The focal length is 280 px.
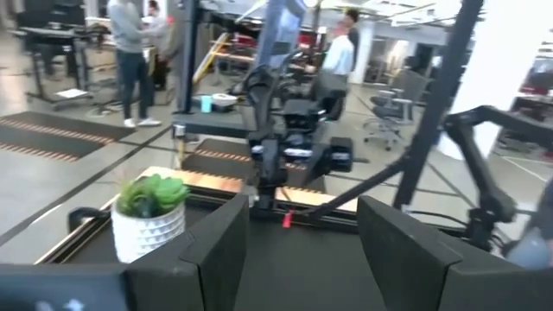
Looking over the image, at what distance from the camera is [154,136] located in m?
3.309

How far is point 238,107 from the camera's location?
1.232 m

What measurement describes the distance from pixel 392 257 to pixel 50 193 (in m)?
2.638

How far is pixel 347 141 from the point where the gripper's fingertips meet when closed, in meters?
0.373

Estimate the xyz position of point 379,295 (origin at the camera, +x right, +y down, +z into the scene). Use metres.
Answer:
(0.208, 0.283, 0.572)

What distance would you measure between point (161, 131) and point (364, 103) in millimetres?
3120

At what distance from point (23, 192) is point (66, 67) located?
2.654 metres

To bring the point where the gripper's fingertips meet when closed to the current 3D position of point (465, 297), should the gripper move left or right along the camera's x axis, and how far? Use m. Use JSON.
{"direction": "right", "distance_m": 0.026}

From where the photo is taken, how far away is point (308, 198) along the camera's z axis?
0.849 metres

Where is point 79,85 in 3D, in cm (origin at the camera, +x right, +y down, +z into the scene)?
(-284.5, -104.3, 394.3)

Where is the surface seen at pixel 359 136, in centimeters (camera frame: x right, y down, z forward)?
(117.5, -31.1, 406.7)

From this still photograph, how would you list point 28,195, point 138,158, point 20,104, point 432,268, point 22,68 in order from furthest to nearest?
point 22,68, point 20,104, point 138,158, point 28,195, point 432,268

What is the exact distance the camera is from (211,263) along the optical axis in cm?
6.5

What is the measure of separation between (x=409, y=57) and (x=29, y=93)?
5464 mm

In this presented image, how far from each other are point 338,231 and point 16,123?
3.847 metres

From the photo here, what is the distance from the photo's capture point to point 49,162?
2421mm

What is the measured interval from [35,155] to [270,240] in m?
2.850

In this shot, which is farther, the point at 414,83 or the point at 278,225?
the point at 414,83

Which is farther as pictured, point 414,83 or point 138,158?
point 414,83

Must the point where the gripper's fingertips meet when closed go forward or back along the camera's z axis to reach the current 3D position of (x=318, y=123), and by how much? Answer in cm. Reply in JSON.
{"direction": "forward", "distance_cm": 37.0}

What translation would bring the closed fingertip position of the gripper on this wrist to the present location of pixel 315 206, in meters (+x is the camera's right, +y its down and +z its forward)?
(0.097, 0.119, 0.703)

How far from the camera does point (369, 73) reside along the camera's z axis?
4.429 metres

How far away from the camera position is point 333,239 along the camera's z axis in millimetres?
715

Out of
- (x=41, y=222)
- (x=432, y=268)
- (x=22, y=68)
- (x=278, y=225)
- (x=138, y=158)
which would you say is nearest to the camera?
(x=432, y=268)

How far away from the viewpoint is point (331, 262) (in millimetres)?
642

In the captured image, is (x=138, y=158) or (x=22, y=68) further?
(x=22, y=68)

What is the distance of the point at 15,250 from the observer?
1560mm
